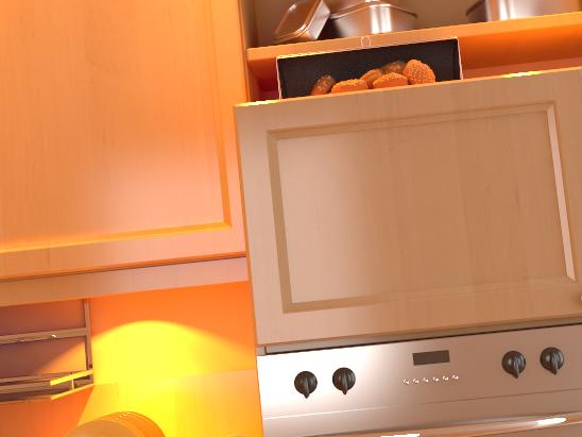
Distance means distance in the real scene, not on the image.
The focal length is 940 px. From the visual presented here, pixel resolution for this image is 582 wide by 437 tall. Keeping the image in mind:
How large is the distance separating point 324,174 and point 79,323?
884 millimetres

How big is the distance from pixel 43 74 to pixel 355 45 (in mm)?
636

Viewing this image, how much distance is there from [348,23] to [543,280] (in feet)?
2.43

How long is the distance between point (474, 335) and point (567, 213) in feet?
0.83

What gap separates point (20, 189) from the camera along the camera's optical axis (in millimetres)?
1912

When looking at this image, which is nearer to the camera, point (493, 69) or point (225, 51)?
point (225, 51)

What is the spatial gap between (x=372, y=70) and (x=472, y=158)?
0.97 ft

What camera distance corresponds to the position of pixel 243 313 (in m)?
2.18

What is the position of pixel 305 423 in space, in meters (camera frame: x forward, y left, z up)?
(1.55, -0.02, -0.34)

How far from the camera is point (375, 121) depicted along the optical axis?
1.59m

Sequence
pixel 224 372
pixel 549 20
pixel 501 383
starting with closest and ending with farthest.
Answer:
pixel 501 383 < pixel 549 20 < pixel 224 372

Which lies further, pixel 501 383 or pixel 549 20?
pixel 549 20

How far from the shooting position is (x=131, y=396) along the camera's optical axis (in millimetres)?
2180

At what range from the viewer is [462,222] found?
1565mm

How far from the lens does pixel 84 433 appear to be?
184cm

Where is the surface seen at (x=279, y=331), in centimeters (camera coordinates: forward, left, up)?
(157, 2, -19)

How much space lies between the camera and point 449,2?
7.19 ft

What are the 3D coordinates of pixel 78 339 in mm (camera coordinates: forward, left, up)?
(2205, 493, -280)

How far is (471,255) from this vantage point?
5.12 ft

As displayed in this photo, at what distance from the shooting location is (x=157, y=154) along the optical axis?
6.21 ft

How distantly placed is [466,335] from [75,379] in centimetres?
103

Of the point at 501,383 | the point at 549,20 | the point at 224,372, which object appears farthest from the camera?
the point at 224,372

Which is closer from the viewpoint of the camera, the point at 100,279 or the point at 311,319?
the point at 311,319
